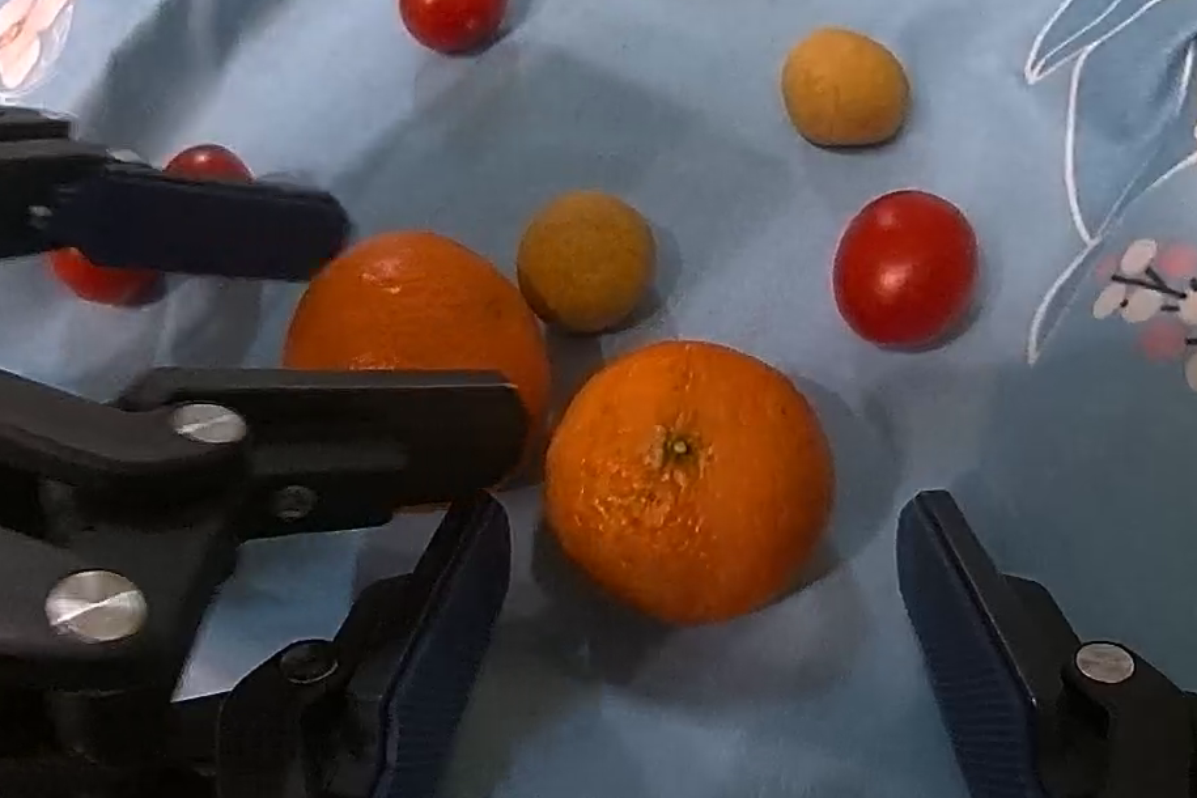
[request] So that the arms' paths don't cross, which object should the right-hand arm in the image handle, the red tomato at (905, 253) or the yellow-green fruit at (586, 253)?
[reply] the red tomato
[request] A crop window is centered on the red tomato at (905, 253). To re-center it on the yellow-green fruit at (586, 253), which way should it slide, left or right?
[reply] left
